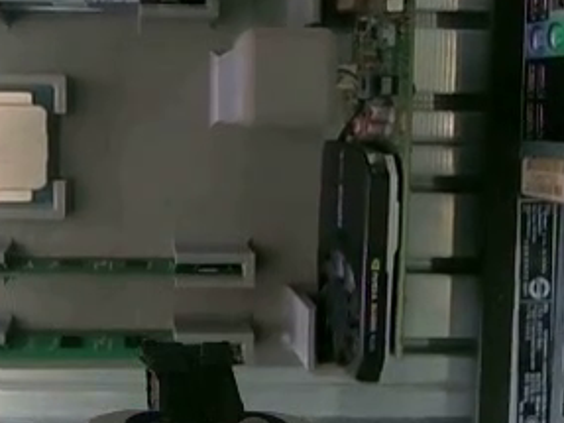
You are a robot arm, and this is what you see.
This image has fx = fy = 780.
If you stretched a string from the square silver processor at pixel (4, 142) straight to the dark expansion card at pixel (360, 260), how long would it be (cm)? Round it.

16

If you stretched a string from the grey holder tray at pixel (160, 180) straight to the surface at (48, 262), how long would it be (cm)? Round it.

6

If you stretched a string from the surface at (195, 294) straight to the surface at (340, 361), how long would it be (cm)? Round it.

8

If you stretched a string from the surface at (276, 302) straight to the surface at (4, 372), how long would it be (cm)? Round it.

13

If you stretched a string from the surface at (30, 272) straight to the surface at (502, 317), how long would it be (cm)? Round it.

22

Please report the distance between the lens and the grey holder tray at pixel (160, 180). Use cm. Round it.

36

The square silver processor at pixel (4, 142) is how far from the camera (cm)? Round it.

33

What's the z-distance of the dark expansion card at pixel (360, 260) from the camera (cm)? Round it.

31

